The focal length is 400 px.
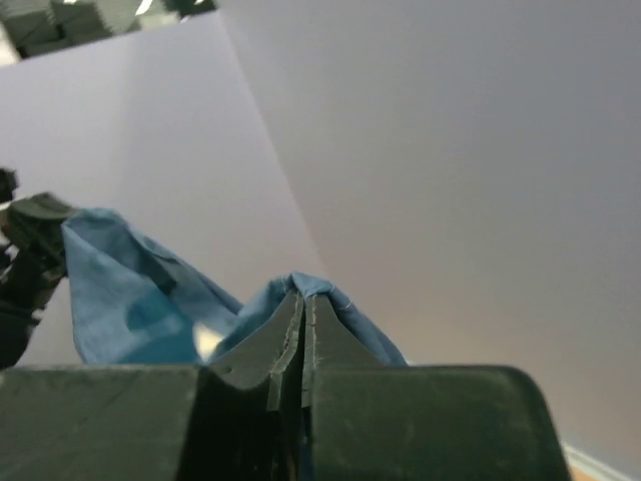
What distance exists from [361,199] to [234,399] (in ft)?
2.557

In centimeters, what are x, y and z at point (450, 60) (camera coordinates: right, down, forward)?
(16.5, -23.6, 50.7)

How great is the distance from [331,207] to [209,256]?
1.011 feet

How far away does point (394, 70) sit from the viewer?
0.586 metres

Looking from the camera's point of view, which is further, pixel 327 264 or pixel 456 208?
pixel 327 264

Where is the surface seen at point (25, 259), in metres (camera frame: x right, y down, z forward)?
(-0.340, 0.018, 0.448)

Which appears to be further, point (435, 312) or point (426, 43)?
point (435, 312)

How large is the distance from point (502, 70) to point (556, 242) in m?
0.226

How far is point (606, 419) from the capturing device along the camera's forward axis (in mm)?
583

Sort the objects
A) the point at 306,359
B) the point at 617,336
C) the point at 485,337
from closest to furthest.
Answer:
1. the point at 306,359
2. the point at 617,336
3. the point at 485,337

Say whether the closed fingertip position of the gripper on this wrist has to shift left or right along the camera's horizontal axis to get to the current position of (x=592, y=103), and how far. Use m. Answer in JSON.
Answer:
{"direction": "right", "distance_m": 0.284}

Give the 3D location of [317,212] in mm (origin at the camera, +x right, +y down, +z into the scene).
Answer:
(-11, -75, 976)

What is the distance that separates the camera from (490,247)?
0.602 metres

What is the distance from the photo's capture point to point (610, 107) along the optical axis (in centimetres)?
39.4

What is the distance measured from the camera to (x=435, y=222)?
67.4cm

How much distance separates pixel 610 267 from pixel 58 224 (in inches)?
25.11

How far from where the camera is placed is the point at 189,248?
91.0 cm

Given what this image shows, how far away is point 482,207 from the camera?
579 mm

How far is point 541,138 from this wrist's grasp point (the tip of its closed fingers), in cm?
43.3

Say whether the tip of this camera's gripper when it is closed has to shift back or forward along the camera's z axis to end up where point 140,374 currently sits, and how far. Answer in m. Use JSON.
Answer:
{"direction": "back", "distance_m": 0.115}

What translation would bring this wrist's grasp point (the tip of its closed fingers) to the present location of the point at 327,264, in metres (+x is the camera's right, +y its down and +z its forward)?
(0.018, 0.037, 0.927)

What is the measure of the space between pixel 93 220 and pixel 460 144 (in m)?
0.475

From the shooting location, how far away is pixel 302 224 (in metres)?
1.049

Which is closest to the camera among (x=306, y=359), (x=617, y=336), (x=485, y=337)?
(x=306, y=359)

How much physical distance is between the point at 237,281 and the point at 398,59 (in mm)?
635

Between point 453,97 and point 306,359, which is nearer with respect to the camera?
point 306,359

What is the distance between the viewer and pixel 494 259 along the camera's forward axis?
0.606 metres
